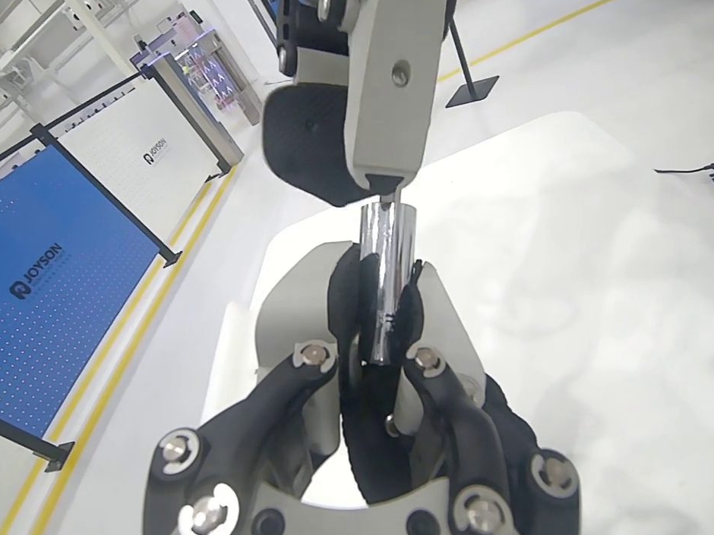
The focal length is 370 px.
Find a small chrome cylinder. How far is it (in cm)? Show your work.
Position in the image: (387, 222)
Endpoints: (382, 364), (389, 200)
Size in pixels = sqrt((389 - 382)**2 + (364 - 200)**2) = 164 px
Actual size ~ 5.1 cm
Depth = focal length * actual size / size in pixels = 370 * 5.1 / 164 = 11.5 cm
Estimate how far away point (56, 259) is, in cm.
200.5
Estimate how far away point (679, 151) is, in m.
1.226
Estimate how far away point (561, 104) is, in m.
1.769
